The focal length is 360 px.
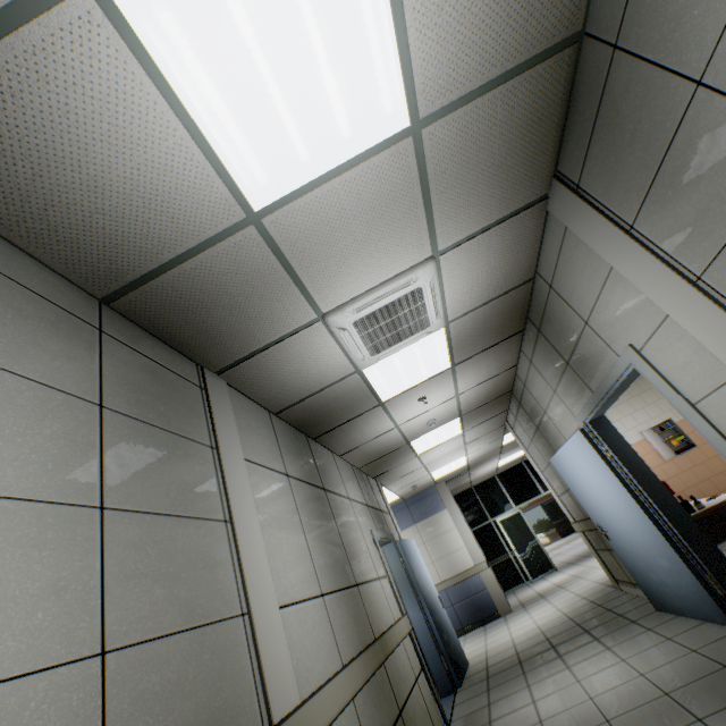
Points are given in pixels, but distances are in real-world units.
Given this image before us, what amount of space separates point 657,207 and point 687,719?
132 inches

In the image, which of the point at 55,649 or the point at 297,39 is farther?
the point at 297,39

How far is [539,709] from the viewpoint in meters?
3.52

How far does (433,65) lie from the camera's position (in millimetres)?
1747

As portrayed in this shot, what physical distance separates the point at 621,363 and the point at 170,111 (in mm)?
3433

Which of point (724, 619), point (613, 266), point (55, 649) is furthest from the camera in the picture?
point (724, 619)

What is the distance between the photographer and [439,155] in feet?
7.03

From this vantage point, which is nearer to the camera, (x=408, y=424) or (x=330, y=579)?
(x=330, y=579)

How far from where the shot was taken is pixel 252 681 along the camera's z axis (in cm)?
172

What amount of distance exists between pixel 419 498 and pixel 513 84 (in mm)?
9798

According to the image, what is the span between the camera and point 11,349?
4.63ft

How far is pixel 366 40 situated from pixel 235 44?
56cm

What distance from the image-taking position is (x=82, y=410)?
5.18 ft

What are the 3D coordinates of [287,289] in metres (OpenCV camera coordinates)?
(-0.52, -0.50, 2.50)

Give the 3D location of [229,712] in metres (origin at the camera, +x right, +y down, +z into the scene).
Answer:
(-0.56, 1.46, 1.52)

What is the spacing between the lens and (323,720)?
2.00 meters

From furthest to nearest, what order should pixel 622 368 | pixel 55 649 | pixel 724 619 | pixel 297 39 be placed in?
pixel 724 619 > pixel 622 368 > pixel 297 39 > pixel 55 649

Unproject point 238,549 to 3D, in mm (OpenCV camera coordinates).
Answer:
(-713, 1071, 2084)

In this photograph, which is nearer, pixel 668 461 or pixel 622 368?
pixel 622 368

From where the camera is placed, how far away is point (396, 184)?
2180 mm

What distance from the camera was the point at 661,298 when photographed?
2.26 metres

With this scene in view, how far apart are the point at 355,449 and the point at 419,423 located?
3.53 ft

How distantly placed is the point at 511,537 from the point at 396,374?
34.0 ft
